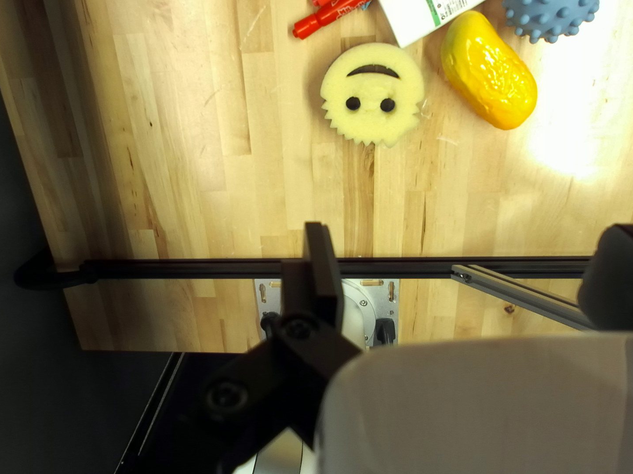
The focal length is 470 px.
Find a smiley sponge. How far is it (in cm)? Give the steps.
Pixel: (372, 84)
Edges: (361, 141), (382, 43)
Apparent span = sqrt((382 - 361)^2 + (141 - 43)^2) = 100 px
True span ≈ 9.5 cm
Depth = focal length * true span / apparent span = 470 * 9.5 / 100 = 44.6 cm
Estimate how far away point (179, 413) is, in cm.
101.3
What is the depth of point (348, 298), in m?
0.569
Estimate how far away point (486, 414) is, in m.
0.067
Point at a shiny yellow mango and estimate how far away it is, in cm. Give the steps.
Pixel: (489, 76)
Edges: (449, 28), (526, 118)
Apparent span = sqrt((526 - 449)^2 + (118 - 28)^2) = 118 px
True span ≈ 11.3 cm
Depth = focal length * true span / apparent span = 470 * 11.3 / 118 = 45.0 cm
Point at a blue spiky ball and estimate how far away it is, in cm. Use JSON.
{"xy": [548, 23], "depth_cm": 39.7}
